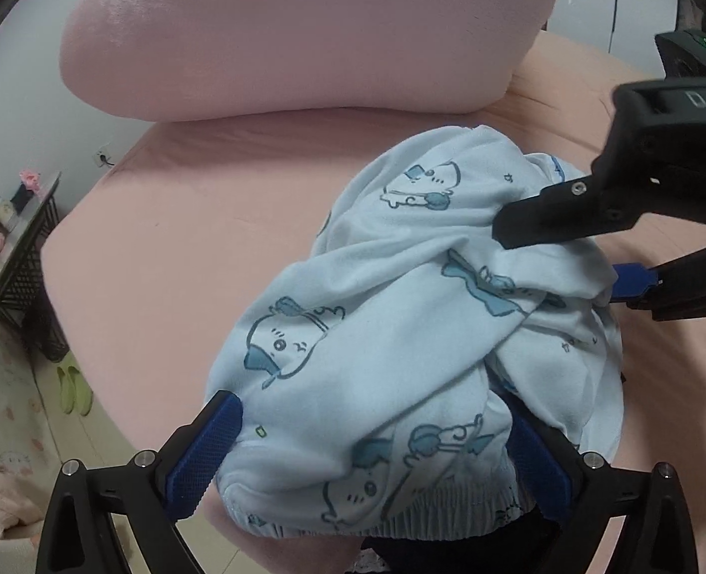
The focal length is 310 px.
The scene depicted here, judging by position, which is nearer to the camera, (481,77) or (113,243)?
(481,77)

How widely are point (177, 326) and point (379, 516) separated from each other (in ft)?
0.57

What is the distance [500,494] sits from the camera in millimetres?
83

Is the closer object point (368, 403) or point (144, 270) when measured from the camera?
point (368, 403)

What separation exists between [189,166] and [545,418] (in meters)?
0.38

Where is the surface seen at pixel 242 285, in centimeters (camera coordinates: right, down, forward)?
(-7.2, -0.1, 19.4)

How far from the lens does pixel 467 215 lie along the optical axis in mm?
109

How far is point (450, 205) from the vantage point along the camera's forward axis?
0.367ft

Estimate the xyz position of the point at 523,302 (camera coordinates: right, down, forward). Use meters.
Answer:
(0.058, 0.004, 0.095)

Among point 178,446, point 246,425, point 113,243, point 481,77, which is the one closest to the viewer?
point 178,446

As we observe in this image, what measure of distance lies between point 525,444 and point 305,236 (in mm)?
177

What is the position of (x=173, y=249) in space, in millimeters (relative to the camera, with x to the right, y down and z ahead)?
(-152, -34, 229)

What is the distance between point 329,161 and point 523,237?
0.641ft

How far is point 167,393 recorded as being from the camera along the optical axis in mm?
161

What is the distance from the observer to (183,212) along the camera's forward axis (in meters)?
0.26

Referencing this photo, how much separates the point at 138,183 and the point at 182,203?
13.7 cm

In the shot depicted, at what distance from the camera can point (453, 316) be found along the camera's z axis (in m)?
0.10

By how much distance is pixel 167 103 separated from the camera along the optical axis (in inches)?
9.85

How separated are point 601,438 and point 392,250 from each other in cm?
12.6

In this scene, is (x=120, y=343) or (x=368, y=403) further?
(x=120, y=343)

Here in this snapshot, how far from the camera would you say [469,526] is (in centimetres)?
8.4

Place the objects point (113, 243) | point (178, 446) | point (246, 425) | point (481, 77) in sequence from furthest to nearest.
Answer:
point (113, 243) > point (481, 77) > point (246, 425) > point (178, 446)

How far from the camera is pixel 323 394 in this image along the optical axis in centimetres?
8.8
